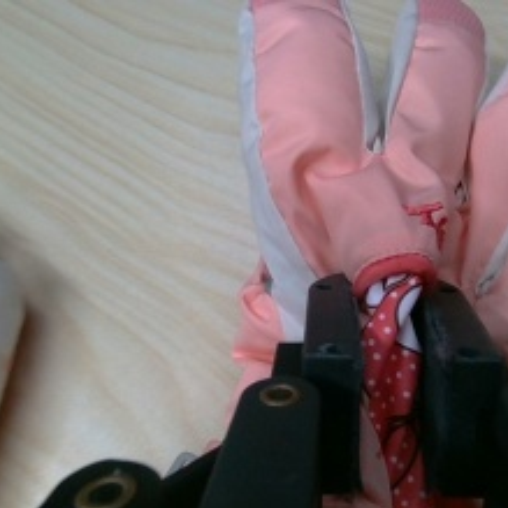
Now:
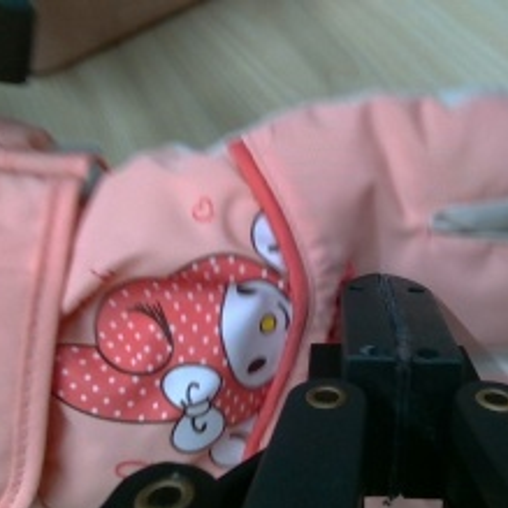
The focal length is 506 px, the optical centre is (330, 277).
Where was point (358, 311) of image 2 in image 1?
on the gripper
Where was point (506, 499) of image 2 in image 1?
on the gripper
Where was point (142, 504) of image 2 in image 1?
on the gripper
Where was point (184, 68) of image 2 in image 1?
out of view
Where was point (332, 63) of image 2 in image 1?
out of view
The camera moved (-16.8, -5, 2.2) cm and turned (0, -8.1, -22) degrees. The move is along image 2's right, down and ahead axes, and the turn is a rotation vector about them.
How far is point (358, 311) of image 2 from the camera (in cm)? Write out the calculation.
In image 1: it moves with the camera, so can't triangulate
Estimated depth ≈ 8.6 cm
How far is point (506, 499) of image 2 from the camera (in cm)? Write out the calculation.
In image 1: it moves with the camera, so can't triangulate
Estimated depth ≈ 5.3 cm
